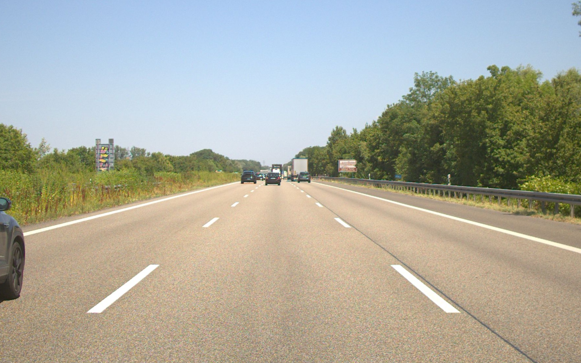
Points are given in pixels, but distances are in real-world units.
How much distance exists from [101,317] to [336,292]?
3595 millimetres

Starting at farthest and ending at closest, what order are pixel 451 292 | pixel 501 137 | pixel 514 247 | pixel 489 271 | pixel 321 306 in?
pixel 501 137 > pixel 514 247 > pixel 489 271 > pixel 451 292 > pixel 321 306

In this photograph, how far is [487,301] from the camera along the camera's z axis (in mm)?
13318

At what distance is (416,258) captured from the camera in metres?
19.7

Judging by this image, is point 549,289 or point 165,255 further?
point 165,255

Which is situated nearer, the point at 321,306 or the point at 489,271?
the point at 321,306

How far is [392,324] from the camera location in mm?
11401

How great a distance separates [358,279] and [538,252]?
22.6 feet

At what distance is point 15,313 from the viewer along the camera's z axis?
39.4 feet

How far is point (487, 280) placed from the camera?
16.0m

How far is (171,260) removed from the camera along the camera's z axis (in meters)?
19.1

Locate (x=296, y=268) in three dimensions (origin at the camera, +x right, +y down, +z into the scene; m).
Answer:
(0.10, 1.36, 17.57)

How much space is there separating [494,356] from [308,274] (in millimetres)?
7242

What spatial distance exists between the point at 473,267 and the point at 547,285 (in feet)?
9.33

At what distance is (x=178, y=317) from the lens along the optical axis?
1180cm

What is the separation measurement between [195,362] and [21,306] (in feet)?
14.0

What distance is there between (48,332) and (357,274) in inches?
270

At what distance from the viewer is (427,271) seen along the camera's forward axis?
1732cm

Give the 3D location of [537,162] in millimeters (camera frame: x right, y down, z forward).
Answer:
(12358, -962, 56217)

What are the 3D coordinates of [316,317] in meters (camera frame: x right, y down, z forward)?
(0.27, 1.43, 11.85)

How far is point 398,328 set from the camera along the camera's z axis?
11.0 meters

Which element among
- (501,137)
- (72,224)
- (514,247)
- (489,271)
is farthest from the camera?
(501,137)

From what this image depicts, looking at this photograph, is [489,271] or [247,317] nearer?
[247,317]
